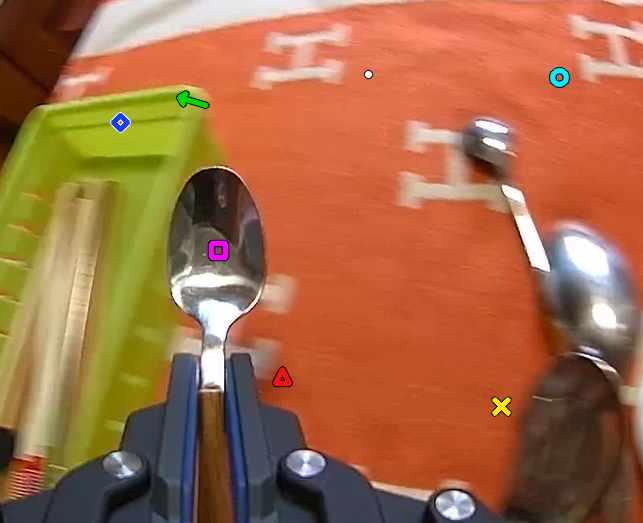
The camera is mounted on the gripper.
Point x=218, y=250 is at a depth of 135 millimeters.
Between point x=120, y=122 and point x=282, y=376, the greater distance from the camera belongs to point x=120, y=122.
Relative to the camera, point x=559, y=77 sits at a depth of 206 millimeters.
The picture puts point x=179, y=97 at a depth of 207 millimeters.
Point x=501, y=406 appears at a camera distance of 167 millimeters.
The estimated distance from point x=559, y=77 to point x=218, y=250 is 185 millimeters.
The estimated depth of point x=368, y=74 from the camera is 237 millimeters.
